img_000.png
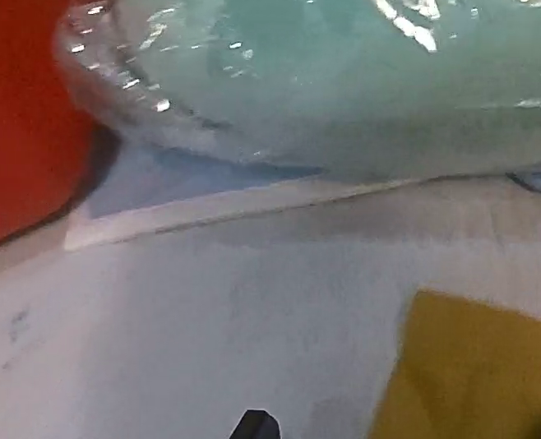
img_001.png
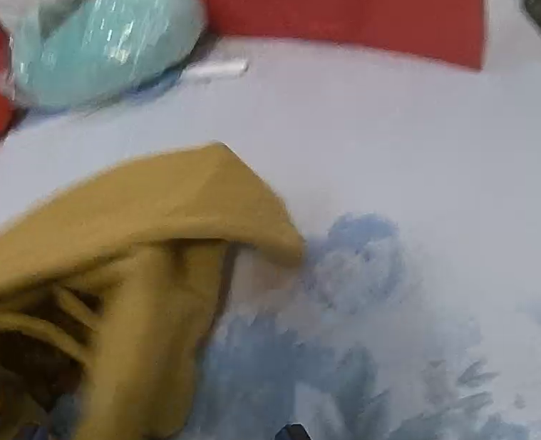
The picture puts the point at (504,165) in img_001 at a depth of 0.261 meters.
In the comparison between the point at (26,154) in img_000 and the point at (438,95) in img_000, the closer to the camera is the point at (438,95) in img_000.
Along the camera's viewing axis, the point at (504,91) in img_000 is 0.116 meters out.
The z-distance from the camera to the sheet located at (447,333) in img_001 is 0.204 meters.
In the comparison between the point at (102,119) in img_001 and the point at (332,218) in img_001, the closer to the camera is the point at (332,218) in img_001.
